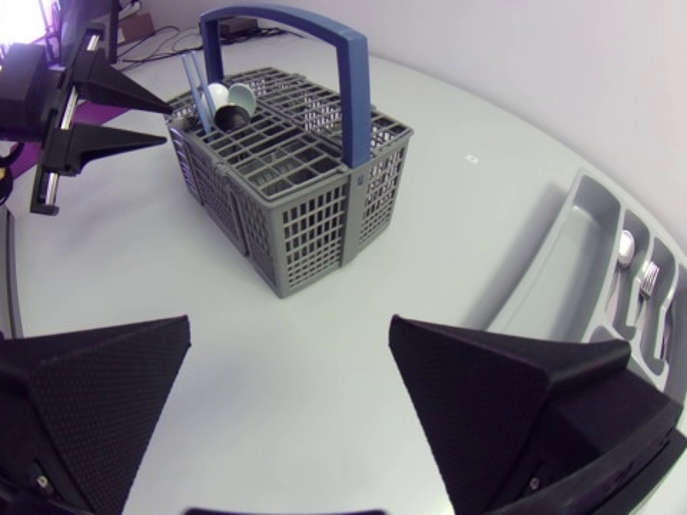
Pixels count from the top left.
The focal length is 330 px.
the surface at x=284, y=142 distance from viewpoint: 22.9 cm
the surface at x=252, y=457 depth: 19.9 cm
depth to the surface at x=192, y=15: 115.6 cm
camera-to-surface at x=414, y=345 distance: 9.1 cm
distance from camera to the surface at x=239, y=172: 20.3 cm
